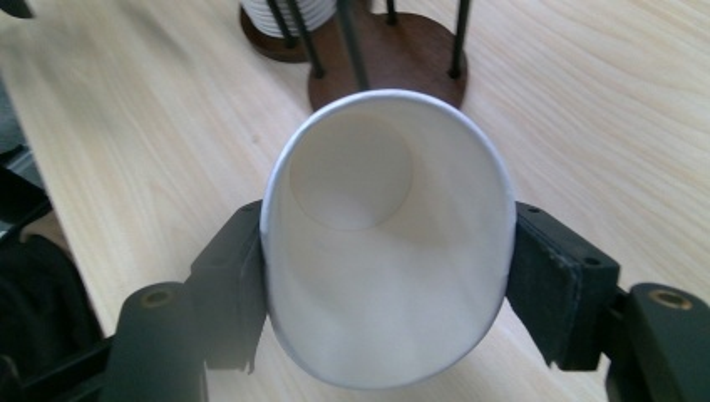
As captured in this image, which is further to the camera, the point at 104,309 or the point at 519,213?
the point at 104,309

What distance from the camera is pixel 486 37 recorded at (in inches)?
9.82

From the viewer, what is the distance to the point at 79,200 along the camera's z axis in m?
0.27

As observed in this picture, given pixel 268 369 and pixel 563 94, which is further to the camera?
pixel 563 94

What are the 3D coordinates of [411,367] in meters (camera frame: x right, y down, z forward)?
(0.014, 0.041, 0.089)

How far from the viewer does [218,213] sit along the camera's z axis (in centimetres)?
24.1

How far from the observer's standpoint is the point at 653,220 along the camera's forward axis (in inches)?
7.50

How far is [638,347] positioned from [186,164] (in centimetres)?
26.5

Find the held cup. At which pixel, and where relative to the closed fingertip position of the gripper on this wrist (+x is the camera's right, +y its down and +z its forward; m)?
(385, 252), offset (0.004, 0.014, 0.033)

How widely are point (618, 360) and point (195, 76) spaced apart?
31.0cm

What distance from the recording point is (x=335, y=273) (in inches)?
5.05

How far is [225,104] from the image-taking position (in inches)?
10.71

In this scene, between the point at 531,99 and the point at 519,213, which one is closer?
the point at 519,213

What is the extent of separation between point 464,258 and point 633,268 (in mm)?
138

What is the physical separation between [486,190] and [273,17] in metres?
0.21

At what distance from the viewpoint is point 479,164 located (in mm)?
89

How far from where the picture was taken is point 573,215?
0.20 metres

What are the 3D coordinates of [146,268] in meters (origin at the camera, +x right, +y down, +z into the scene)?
(-0.136, 0.045, 0.236)
